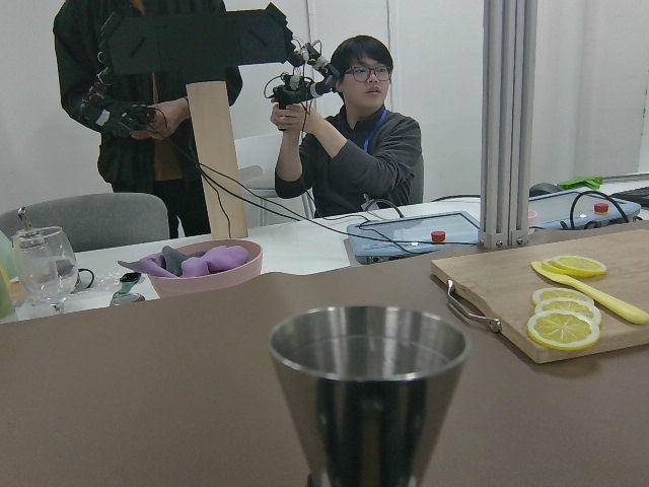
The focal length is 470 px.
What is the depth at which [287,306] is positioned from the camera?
57.3 centimetres

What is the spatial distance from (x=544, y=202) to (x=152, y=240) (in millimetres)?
1040

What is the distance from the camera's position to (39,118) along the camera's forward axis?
7.100ft

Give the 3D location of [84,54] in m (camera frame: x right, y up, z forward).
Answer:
(-0.725, 0.579, 1.419)

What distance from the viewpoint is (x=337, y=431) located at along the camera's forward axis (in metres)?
0.100

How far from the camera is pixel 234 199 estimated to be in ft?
3.949

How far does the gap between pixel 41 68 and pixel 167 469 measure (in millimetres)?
2333

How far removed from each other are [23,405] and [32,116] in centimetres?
216.3

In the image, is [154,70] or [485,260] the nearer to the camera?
[485,260]

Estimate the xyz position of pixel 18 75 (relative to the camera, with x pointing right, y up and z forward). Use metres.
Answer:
(-1.371, 0.764, 2.098)

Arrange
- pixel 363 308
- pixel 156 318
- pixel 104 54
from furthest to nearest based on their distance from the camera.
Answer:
pixel 104 54 > pixel 156 318 > pixel 363 308

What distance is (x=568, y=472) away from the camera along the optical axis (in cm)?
30.1

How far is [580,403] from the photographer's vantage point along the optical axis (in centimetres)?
36.2

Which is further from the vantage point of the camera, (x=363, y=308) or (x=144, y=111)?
(x=144, y=111)

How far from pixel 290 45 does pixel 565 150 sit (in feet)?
6.431

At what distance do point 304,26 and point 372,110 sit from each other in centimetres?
106.7

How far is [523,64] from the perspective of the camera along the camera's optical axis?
2.005 feet

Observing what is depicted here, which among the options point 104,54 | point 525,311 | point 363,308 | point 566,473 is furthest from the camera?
point 104,54

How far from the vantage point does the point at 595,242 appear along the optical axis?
0.636m

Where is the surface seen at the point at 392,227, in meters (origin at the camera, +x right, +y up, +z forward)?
(0.159, 0.043, 1.102)

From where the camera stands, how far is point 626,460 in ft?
1.001

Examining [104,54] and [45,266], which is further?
[104,54]

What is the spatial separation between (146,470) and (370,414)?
30.2 cm
